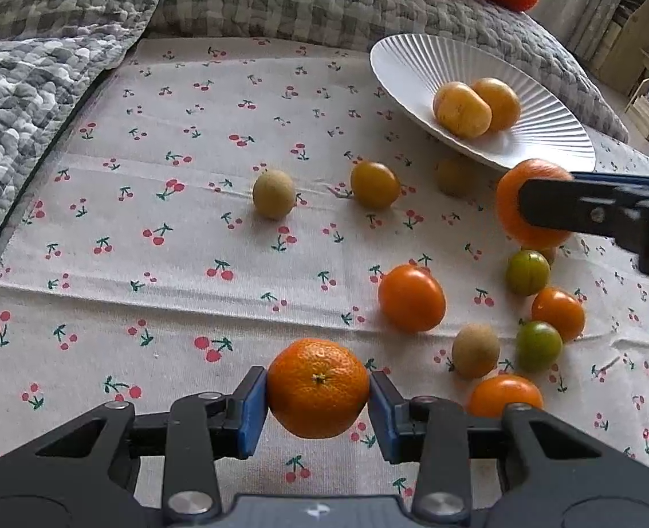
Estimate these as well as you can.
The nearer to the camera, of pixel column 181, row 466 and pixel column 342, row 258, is pixel column 181, row 466.
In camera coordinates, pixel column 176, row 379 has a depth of 6.9in.
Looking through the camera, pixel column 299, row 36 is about 15.0in away.
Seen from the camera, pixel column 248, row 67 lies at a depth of 13.2in.
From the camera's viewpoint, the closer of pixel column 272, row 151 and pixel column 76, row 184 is pixel column 76, row 184.
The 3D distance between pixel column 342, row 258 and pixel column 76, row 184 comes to 6.7in.
